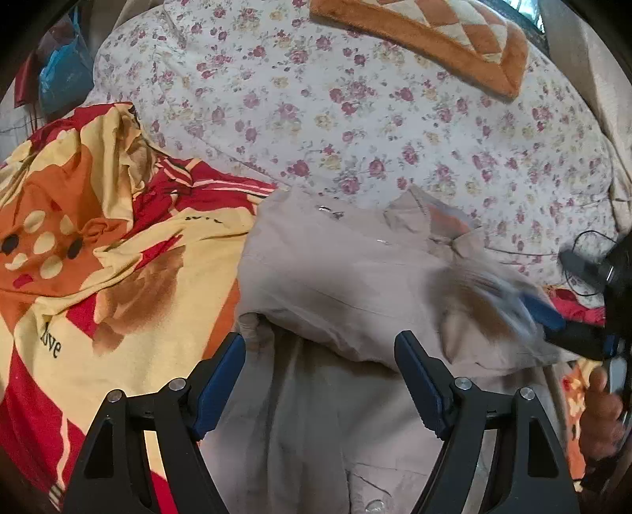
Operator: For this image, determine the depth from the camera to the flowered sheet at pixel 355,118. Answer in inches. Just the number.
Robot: 11.1
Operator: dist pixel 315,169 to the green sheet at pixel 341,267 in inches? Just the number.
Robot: no green sheet in this image
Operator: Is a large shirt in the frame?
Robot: yes
